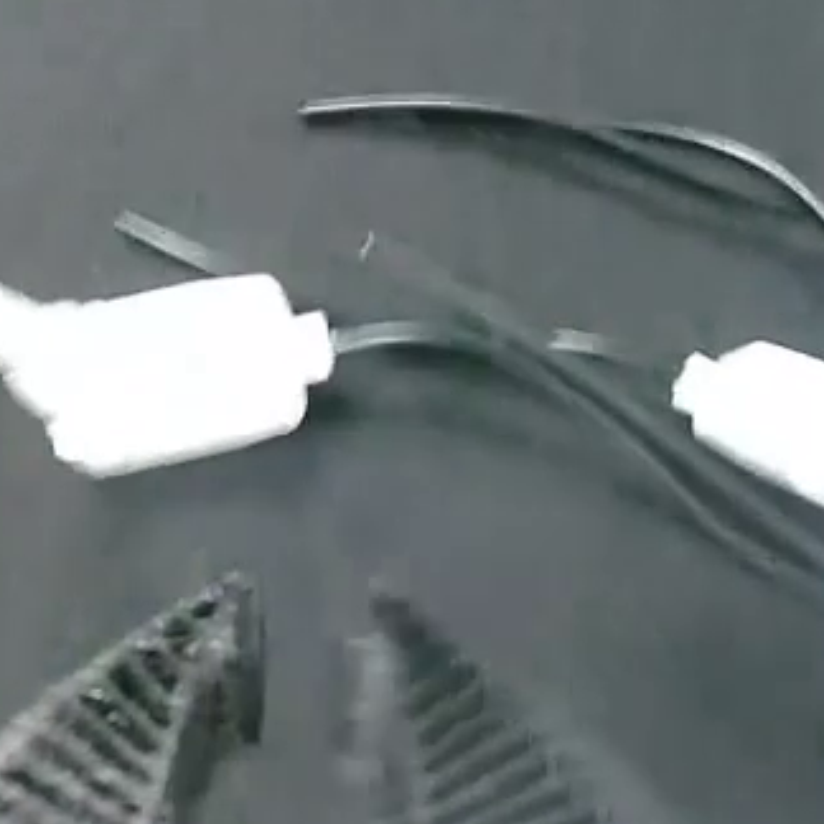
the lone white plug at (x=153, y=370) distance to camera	23.4cm
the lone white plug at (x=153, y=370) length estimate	7.1cm
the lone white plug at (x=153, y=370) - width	3.7cm
